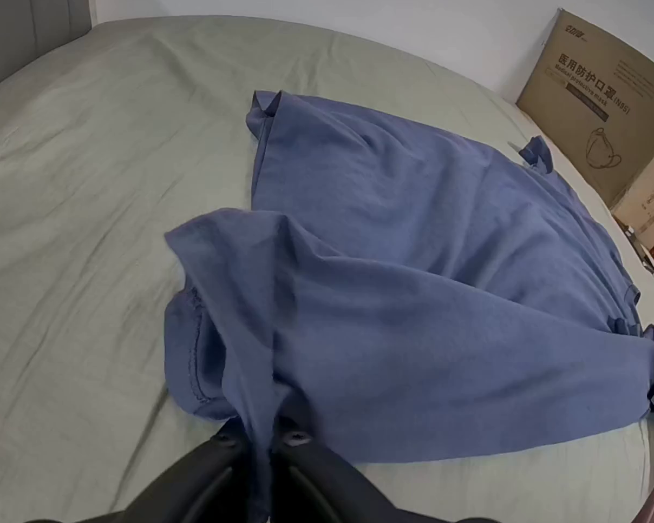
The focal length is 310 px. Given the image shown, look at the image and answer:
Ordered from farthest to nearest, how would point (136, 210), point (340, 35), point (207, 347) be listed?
point (340, 35)
point (136, 210)
point (207, 347)

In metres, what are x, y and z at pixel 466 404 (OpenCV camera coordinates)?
(0.078, 0.072, 0.144)

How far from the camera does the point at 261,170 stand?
0.214 metres

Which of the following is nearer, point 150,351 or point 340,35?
point 150,351

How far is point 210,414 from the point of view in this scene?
0.357 ft

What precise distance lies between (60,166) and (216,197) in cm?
14.0

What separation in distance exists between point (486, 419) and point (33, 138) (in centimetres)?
42.6

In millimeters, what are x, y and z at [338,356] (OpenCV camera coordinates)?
(6, 43, 138)

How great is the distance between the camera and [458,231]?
0.756ft

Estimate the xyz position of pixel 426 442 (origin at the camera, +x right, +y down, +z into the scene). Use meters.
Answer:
(0.054, 0.086, 0.132)

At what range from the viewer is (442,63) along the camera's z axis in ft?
2.964

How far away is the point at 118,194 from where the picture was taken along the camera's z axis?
17.2 cm

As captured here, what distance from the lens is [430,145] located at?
0.312 metres

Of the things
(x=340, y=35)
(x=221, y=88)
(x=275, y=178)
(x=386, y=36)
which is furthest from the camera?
(x=386, y=36)

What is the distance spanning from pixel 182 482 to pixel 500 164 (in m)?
0.429

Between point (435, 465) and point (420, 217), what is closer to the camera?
point (435, 465)

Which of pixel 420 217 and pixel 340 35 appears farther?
pixel 340 35

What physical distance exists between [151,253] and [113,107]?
0.218 metres

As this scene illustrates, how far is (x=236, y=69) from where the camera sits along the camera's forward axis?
1.182ft

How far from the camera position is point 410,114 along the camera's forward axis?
40.3 centimetres

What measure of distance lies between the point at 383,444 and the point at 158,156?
24.3 centimetres

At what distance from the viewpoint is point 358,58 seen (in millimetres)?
563

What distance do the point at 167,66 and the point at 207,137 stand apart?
222 mm
